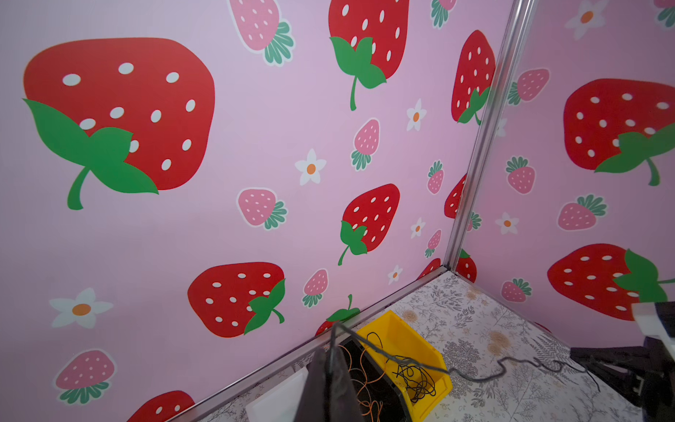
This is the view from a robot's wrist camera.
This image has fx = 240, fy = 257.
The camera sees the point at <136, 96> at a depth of 28.6 centimeters.
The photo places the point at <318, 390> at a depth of 6.9 centimeters.
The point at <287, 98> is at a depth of 38.7 centimeters.
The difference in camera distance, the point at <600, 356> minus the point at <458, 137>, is -31.3 centimeters.
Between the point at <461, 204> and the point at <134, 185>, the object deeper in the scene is the point at <461, 204>.
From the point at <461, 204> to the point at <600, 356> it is 49.9 centimeters.
